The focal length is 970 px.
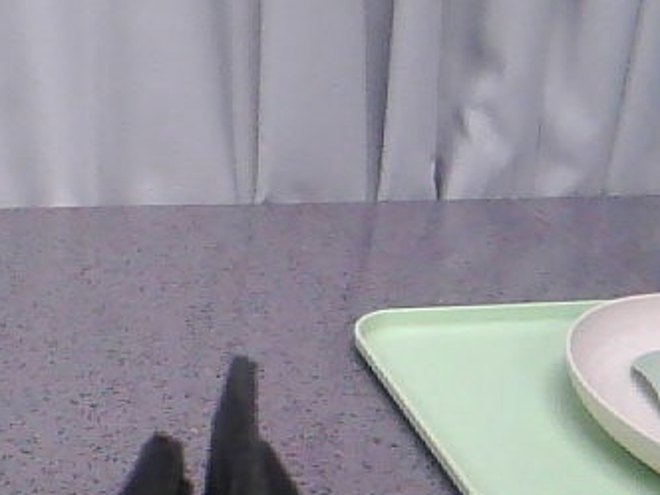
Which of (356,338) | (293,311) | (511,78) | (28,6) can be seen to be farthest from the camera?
(511,78)

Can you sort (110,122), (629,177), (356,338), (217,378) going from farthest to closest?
(629,177), (110,122), (356,338), (217,378)

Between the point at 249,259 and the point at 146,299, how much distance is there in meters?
0.105

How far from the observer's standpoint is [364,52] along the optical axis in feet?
2.611

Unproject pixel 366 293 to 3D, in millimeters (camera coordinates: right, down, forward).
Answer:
(24, 31, 660)

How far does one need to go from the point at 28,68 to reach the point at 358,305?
309 mm

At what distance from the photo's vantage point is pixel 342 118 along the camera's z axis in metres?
0.811

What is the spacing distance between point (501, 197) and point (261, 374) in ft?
1.351

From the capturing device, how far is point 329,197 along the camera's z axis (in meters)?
0.838

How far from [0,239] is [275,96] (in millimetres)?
244

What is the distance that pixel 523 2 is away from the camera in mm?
827

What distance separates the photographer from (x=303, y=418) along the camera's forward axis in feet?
1.644

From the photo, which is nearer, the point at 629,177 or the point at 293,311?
the point at 293,311

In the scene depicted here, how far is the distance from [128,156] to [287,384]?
0.311 meters

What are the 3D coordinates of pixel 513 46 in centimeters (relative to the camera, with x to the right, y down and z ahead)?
(15.0, -16.5, 83.9)

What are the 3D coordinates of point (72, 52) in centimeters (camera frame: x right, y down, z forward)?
(-19.3, -14.7, 72.5)

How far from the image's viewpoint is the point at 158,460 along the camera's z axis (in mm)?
113

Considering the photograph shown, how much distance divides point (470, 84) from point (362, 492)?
19.25 inches

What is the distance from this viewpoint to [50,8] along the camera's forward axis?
0.708 m

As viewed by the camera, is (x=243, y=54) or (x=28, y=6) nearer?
(x=28, y=6)

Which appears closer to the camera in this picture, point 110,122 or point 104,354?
point 104,354

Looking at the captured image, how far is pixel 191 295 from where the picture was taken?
629 millimetres

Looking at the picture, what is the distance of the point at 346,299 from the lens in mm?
647
